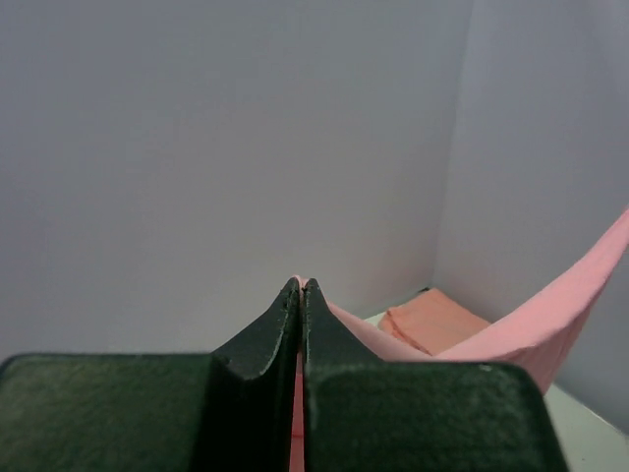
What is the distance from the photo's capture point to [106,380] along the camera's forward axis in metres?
0.032

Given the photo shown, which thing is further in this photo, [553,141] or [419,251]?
[419,251]

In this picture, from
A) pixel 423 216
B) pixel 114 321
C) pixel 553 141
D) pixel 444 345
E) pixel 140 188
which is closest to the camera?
pixel 140 188

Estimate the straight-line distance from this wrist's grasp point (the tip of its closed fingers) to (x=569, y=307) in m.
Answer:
0.297

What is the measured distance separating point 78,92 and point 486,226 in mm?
955

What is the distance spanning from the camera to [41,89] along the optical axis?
0.557 meters

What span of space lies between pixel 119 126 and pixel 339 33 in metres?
0.452

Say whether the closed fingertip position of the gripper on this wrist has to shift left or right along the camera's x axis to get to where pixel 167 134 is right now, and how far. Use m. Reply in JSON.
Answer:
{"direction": "left", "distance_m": 0.261}

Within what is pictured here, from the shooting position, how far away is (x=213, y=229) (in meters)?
0.790

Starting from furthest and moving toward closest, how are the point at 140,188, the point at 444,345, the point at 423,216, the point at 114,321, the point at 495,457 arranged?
the point at 423,216
the point at 444,345
the point at 114,321
the point at 140,188
the point at 495,457

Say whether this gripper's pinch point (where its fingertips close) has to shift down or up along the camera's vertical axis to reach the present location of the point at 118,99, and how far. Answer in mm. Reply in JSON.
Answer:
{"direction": "up", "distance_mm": 249}

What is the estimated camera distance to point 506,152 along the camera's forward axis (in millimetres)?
930

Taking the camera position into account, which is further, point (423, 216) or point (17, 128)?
point (423, 216)

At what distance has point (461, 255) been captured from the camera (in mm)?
1129

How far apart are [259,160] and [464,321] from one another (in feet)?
2.330

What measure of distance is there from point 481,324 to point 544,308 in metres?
0.762

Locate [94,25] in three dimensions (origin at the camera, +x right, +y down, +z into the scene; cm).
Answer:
(-33.2, -31.4, 55.6)

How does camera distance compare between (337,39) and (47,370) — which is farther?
(337,39)

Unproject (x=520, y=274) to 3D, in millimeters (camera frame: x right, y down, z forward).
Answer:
(511, 91, 975)

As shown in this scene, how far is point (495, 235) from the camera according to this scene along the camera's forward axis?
101.2 cm

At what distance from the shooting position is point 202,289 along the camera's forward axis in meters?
0.832

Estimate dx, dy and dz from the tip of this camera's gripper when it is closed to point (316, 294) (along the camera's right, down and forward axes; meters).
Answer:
(0.007, -0.006, -0.020)

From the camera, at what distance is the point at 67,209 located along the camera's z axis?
0.638m

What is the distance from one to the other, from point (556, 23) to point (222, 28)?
662mm

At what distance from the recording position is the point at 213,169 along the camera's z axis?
0.739 m

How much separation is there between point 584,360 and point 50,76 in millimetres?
1180

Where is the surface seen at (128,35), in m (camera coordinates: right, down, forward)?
(-0.296, -0.312, 0.582)
